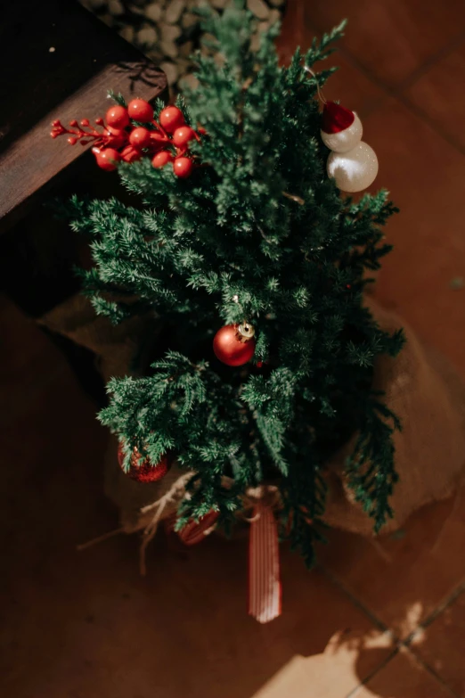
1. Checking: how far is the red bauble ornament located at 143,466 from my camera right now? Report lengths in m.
~1.01 meters
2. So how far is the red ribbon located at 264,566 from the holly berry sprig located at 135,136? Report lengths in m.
~0.53 meters
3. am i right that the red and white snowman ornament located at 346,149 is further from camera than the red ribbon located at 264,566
no
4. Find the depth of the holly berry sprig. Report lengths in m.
~0.86 meters
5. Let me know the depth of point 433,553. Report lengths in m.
~1.32 meters
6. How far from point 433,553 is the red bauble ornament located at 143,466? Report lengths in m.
~0.48 meters
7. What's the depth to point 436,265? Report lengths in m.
~1.44 meters
